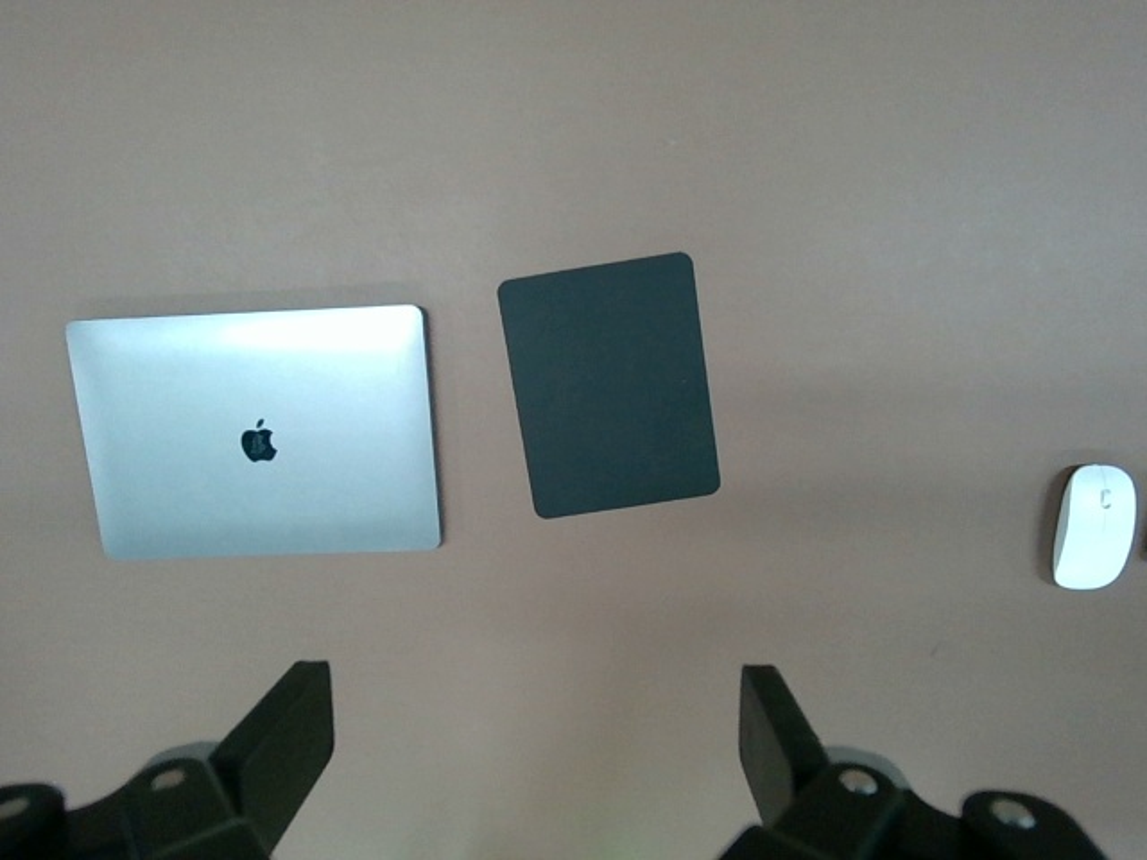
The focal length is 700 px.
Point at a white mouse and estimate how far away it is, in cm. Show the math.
Location: (1097, 511)
Edges: (1085, 587), (1105, 467)
Span in pixels = √((1105 − 1085)² + (587 − 467)²) = 122 px
Real span ≈ 10.8 cm
Depth = focal length × real span / span in pixels = 700 × 10.8 / 122 = 62.0 cm
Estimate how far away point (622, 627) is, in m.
0.63
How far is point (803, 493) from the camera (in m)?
0.61
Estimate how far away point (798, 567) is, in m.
0.62
